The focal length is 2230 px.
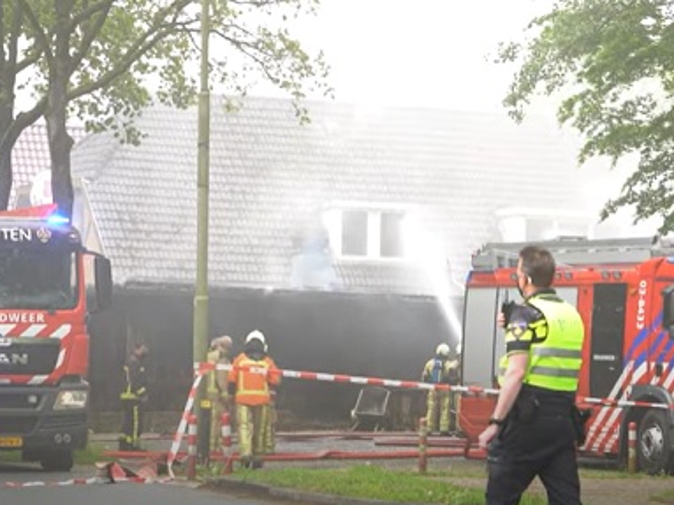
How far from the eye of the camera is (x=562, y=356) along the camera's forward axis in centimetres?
1125

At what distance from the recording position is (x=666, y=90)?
91.3 feet

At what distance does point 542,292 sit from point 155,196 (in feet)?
122

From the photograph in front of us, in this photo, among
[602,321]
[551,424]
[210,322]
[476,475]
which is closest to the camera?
[551,424]

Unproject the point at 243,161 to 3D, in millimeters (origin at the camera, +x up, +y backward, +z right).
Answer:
(2058, -50100, -2097)

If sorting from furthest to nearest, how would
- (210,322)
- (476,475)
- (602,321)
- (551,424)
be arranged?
(210,322), (602,321), (476,475), (551,424)

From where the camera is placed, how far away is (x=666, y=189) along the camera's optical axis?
2852cm

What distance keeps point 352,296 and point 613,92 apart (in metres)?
18.9

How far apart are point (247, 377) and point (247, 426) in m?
0.70

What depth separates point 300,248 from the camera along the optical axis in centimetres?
4856

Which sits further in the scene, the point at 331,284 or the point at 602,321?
the point at 331,284

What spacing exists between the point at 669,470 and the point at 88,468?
6.87 metres

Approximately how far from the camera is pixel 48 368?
24.6 metres

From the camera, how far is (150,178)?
48415mm

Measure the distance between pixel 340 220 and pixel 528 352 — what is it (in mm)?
38552

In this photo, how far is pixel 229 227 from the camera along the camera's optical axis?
158 ft

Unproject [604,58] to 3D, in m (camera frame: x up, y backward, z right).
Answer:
(2.30, -26.55, 3.18)

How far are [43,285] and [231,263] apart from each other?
74.3 feet

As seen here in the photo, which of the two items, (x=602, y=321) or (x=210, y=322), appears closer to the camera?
(x=602, y=321)

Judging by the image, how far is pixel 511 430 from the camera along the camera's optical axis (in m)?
11.1

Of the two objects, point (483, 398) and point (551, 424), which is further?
point (483, 398)

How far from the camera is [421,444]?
74.1 ft

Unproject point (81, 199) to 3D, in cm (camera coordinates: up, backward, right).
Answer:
(121, -5089, -583)
